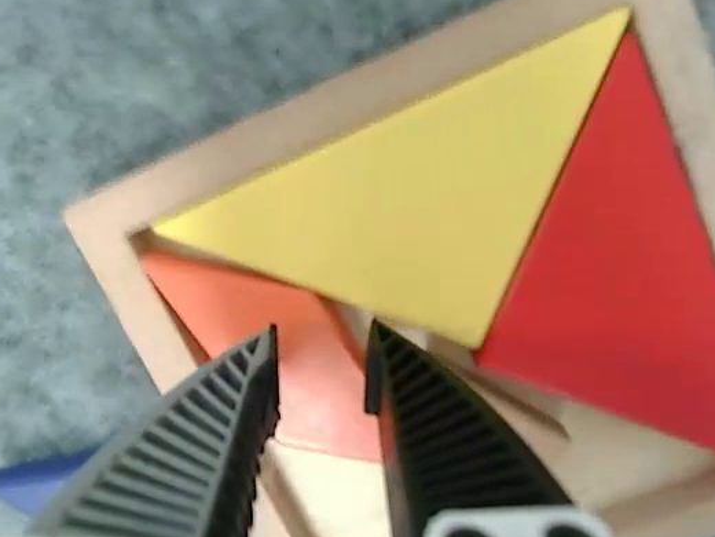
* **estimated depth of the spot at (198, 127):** 12.1 cm
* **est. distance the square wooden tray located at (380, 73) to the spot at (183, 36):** 3.8 cm
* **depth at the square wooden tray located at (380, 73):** 11.3 cm
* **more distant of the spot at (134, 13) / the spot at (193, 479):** the spot at (134, 13)
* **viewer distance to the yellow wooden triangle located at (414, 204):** 11.8 cm
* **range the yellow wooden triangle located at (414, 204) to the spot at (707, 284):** 5.9 cm
